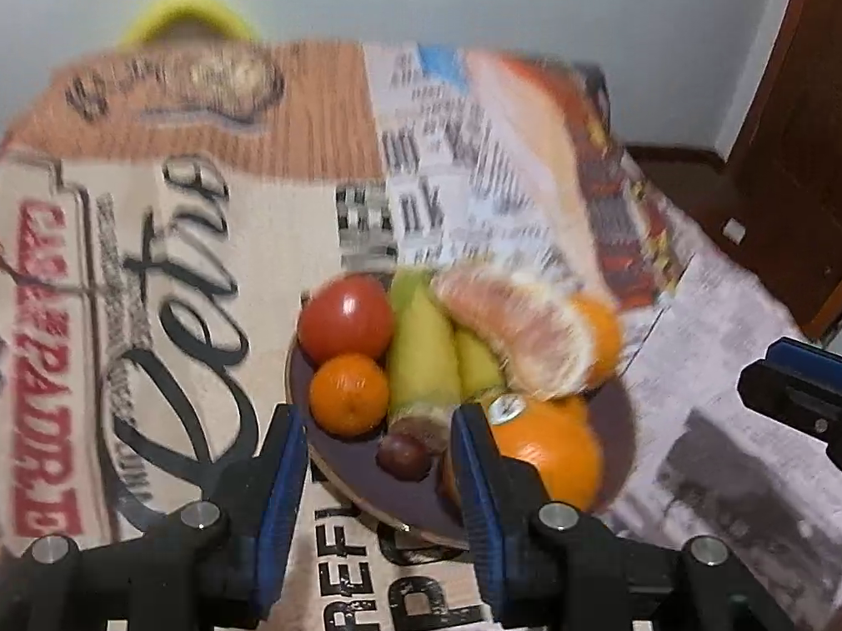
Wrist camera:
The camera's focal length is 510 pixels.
Poking the peeled citrus so it drifts toward the mandarin @ (x=349, y=393): right or left side, as the camera sees it? Answer: Right
Would pushing the peeled citrus to the left, as seen from the camera, move it toward the red round fruit @ (x=344, y=318)? Answer: Yes
